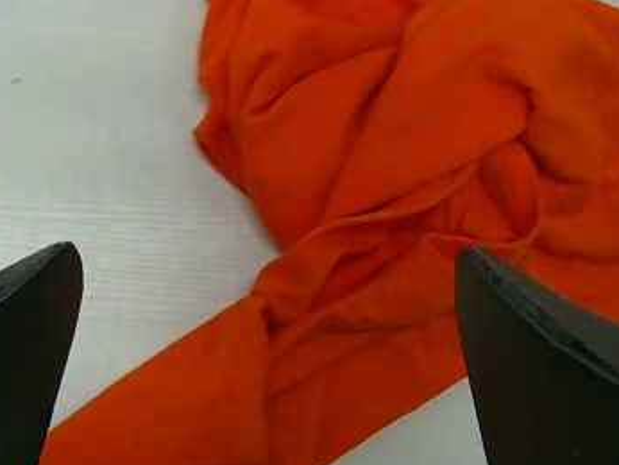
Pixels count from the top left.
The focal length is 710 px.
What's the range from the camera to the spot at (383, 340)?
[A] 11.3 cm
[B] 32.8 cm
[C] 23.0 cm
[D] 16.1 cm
B
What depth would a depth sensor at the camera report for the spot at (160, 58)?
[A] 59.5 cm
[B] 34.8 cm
B
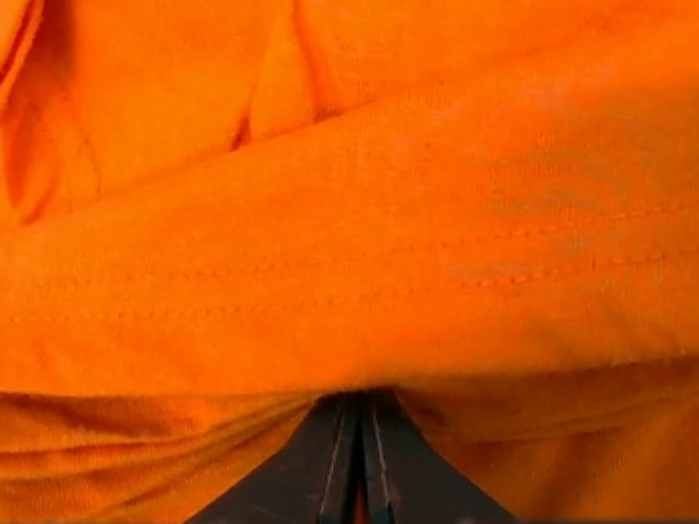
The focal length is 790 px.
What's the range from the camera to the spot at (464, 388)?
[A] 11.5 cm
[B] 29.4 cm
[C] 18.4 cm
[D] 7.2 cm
A
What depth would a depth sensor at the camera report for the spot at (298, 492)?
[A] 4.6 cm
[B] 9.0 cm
B
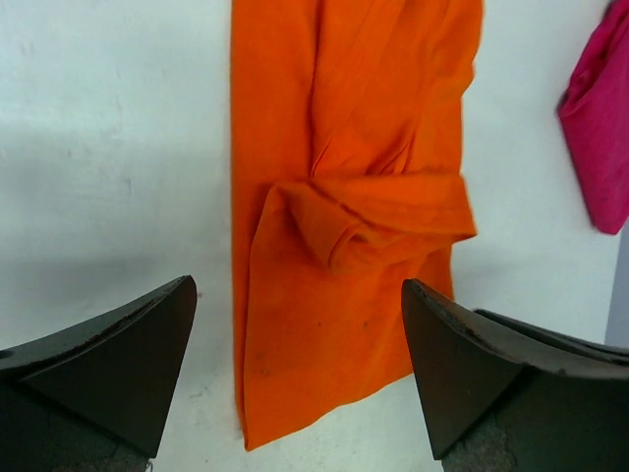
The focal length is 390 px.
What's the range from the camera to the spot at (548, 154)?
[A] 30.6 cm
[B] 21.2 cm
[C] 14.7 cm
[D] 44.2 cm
D
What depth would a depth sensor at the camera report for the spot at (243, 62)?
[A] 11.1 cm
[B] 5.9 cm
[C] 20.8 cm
C
